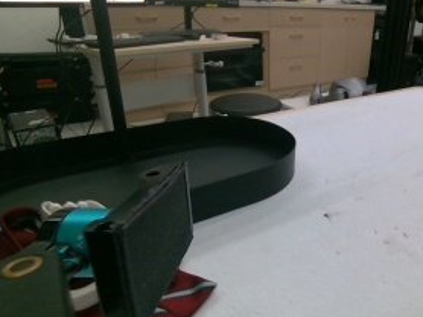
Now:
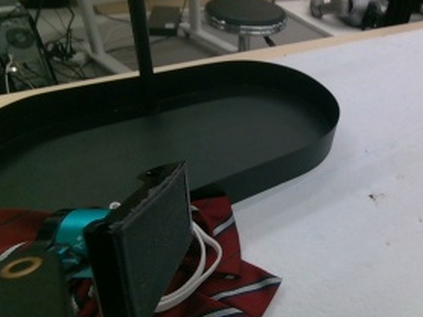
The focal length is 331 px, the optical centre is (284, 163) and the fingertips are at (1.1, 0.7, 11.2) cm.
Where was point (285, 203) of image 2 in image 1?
[237, 224]
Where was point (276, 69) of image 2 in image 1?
[243, 121]
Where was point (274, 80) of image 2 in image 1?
[243, 132]
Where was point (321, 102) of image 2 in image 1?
[280, 142]
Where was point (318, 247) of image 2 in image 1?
[263, 258]
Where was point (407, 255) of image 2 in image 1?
[357, 262]
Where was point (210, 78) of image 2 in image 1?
[184, 133]
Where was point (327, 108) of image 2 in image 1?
[284, 143]
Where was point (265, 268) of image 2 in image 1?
[202, 276]
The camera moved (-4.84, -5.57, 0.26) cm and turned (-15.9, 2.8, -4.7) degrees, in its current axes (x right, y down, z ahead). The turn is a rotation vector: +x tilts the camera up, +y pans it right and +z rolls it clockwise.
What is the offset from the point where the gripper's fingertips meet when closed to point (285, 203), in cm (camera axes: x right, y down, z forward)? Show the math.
Same point in image 1: (237, 224)
Lens distortion: small
Corrected for the turn = (237, 224) rotated by (15.9, -2.8, 4.7) degrees = (220, 127)
Shift in y = 127 − 203 = -76 px
Pixels from centre = 127 − 163 = -36 px
Depth = (focal length × move down − pixels from centre × move ahead) / shift = (331 × (-5.57) − (-36) × 0.26) / (-76) = (-1843.67 − (-9.36)) / (-76) = -1834.31 / (-76) = 24.1 cm
Right of the camera = (x − centre x) × depth / focal length = (285 − 284) × 24.1 / 331 = 0.1 cm
Down from the camera = (y − centre y) × depth / focal length = (203 − 163) × 24.1 / 331 = 2.9 cm
Offset = (right, down, depth) − fingertips = (0.1, 2.9, 24.1) − (1.1, 0.7, 11.2) = (-1.0, 2.2, 12.9) cm
If I closed now, would that point be between the fingertips? no
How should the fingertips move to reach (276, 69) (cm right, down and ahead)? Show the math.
Same point in image 1: (243, 121)
Lens distortion: small
Corrected for the turn = (243, 121) rotated by (15.9, -2.8, 4.7) degrees = (230, 17)
Shift in y = 17 − 69 = -52 px
Pixels from centre = 17 − 163 = -146 px
Depth = (focal length × move down − pixels from centre × move ahead) / shift = (331 × (-5.57) − (-146) × 0.26) / (-52) = (-1843.67 − (-37.96)) / (-52) = -1805.71 / (-52) = 34.7 cm
Right of the camera = (x − centre x) × depth / focal length = (276 − 284) × 34.7 / 331 = -0.8 cm
Down from the camera = (y − centre y) × depth / focal length = (69 − 163) × 34.7 / 331 = -9.9 cm
Offset = (right, down, depth) − fingertips = (-0.8, -9.9, 34.7) − (1.1, 0.7, 11.2) = (-1.9, -10.6, 23.5) cm
If I closed now, would that point be between the fingertips? no
